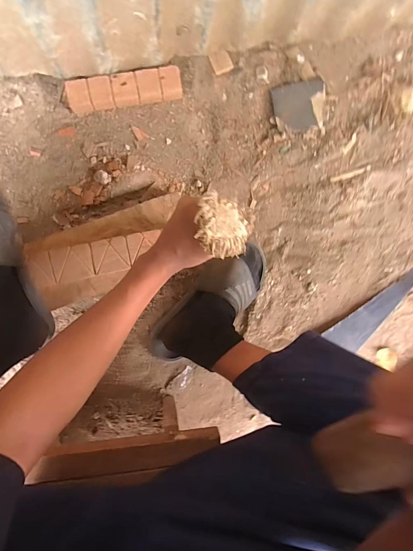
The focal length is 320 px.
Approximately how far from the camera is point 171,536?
0.338m

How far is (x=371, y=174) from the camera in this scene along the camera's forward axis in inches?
25.08

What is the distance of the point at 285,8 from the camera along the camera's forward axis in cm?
52.3

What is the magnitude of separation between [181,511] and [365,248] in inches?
22.06

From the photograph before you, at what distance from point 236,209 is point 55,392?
251mm

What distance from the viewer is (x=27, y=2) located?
39.9cm

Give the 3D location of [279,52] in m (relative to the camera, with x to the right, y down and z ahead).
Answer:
(0.127, -0.390, 0.595)

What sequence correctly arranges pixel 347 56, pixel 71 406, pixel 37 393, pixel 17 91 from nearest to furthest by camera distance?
pixel 37 393 < pixel 71 406 < pixel 17 91 < pixel 347 56

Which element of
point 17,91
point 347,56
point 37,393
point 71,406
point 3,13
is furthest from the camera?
point 347,56

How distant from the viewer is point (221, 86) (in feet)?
1.937

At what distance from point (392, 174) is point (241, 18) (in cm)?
38.5

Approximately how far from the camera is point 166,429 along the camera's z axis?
0.472 meters

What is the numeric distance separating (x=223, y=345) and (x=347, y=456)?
35.4 cm

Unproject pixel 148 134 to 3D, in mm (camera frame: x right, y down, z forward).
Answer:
(-103, -246, 572)

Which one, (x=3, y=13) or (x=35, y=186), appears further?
(x=35, y=186)

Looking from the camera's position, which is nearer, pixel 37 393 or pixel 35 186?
pixel 37 393

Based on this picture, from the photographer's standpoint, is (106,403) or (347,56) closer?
(106,403)

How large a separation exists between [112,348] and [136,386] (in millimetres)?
271

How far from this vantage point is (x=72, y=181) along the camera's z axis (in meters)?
0.552

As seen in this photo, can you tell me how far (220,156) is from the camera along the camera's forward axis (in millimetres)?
589

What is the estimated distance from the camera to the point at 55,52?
474mm

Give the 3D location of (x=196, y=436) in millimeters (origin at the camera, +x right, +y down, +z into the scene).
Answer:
(-15, 241, 456)

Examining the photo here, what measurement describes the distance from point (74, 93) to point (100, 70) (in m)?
0.054
